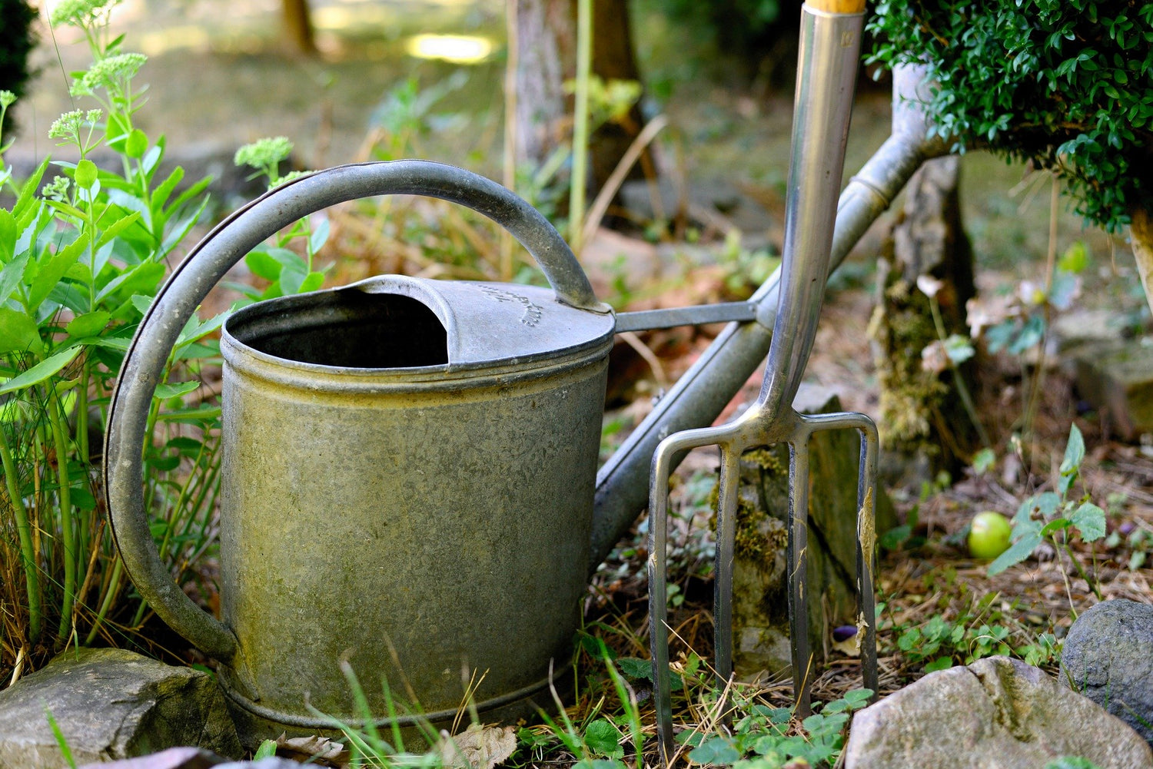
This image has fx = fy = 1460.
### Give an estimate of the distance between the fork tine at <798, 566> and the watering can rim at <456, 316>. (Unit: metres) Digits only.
0.293

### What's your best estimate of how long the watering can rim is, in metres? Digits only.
0.262

